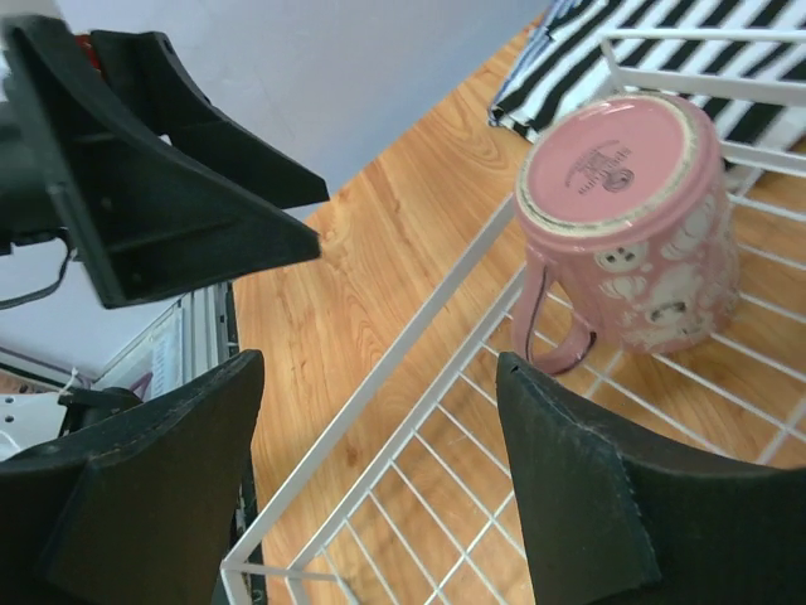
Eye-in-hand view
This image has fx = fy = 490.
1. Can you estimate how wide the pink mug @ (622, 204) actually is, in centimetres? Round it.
8 centimetres
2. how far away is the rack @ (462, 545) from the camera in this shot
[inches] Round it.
13 inches
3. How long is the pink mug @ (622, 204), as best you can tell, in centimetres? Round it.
13 centimetres
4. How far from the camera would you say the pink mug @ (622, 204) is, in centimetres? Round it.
20 centimetres
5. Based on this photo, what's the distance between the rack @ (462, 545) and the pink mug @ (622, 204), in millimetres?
250 millimetres
